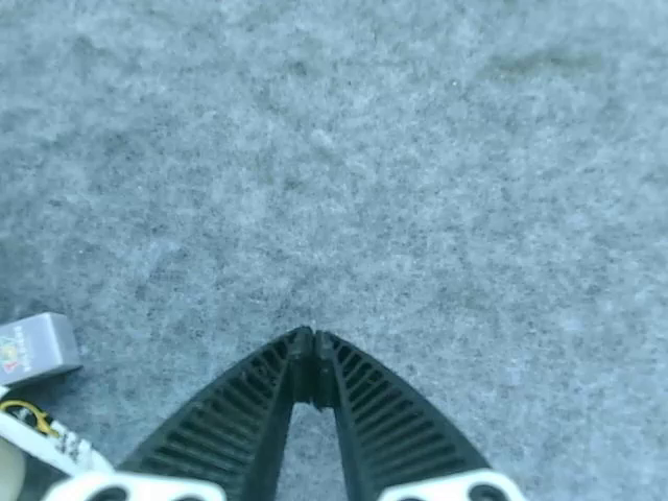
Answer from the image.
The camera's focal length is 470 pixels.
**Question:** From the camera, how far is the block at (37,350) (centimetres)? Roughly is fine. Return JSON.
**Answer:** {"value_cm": 13}

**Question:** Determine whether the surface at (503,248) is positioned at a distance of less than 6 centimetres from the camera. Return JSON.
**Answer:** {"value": false}

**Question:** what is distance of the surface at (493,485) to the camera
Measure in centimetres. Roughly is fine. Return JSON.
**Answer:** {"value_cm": 7}

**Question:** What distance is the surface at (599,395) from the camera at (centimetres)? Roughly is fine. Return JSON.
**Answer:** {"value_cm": 13}

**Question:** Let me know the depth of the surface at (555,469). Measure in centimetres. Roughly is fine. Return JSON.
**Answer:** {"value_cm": 13}

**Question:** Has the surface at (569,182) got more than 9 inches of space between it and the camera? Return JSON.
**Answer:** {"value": false}

